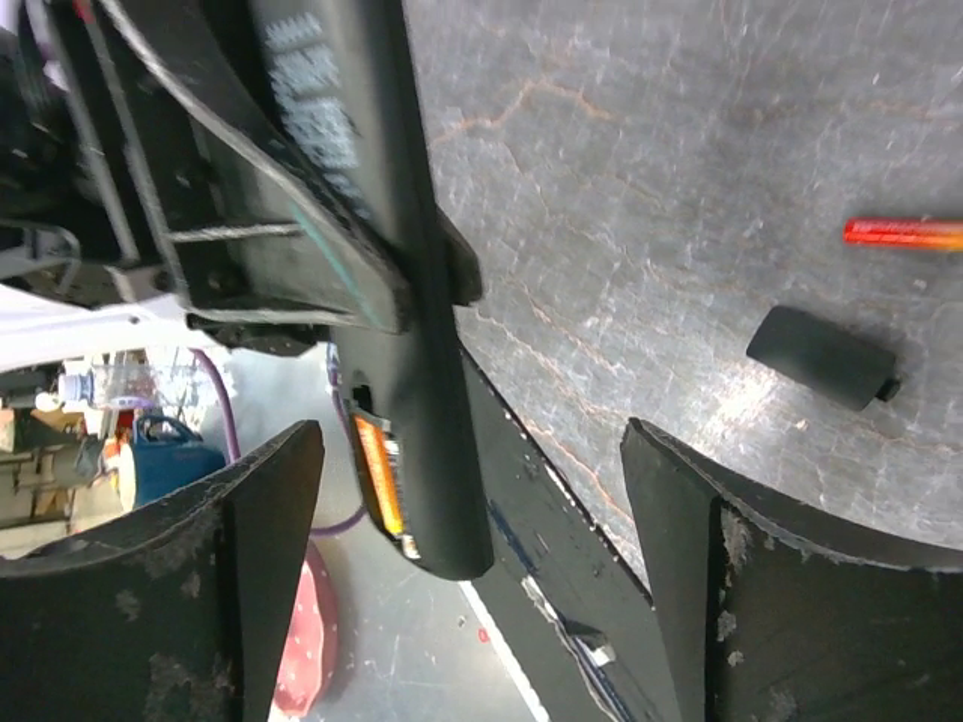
(1) Planning a pinch grasp on the curved black battery cover at (844,367): how wide is it?
Solution: Something like 2.7 centimeters.
(2) Looking at this photo, what's the depth of the curved black battery cover at (844,367)?
Solution: Estimated at 24.0 centimeters.
